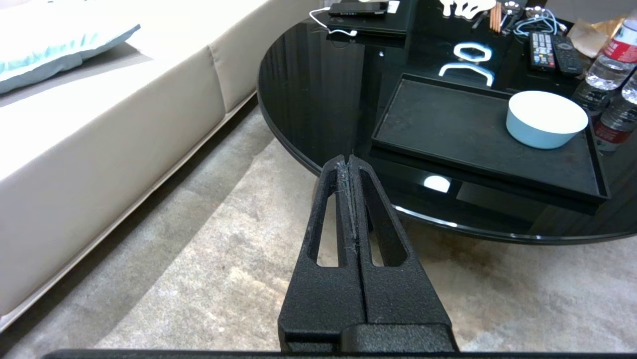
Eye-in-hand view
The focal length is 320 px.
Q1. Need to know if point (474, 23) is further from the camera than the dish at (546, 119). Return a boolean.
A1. True

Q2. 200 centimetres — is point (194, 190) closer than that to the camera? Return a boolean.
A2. True

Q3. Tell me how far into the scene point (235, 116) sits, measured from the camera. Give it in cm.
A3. Estimated at 137.6 centimetres.

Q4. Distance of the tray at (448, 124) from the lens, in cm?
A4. Depth: 60.3 centimetres.

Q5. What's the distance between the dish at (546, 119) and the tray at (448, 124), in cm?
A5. Around 15.9 centimetres.

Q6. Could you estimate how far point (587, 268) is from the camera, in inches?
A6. It's roughly 34.7 inches from the lens.

